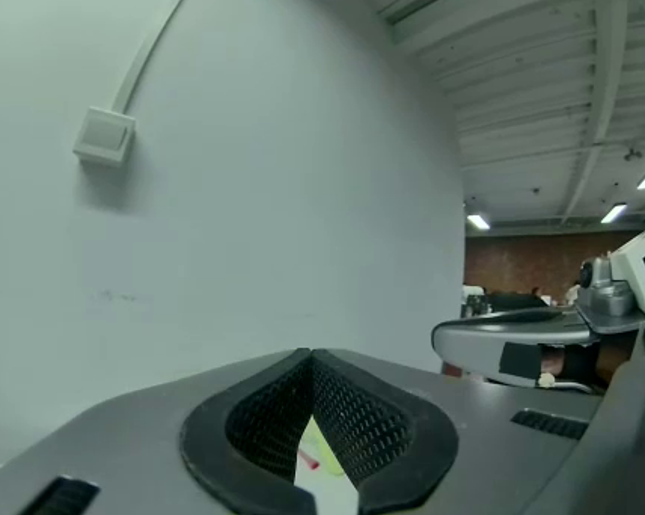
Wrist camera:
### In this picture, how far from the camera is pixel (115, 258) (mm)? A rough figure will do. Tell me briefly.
305 mm, roughly.

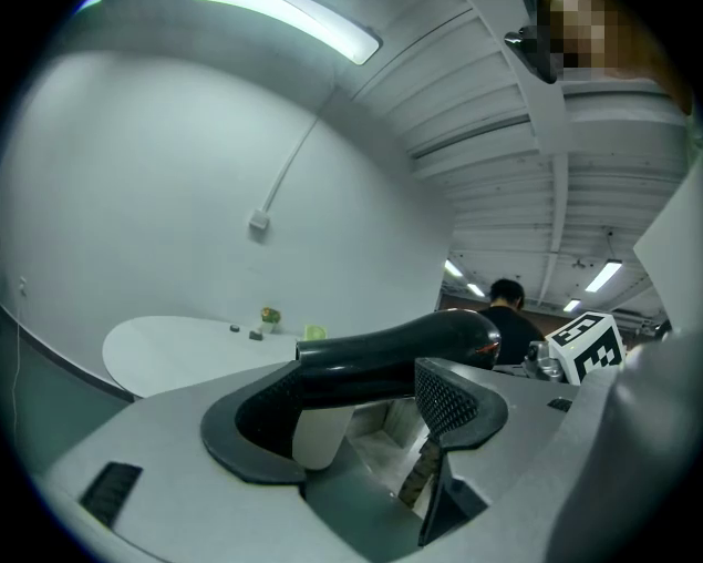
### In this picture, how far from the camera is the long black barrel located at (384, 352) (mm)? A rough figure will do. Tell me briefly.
98 mm, roughly.

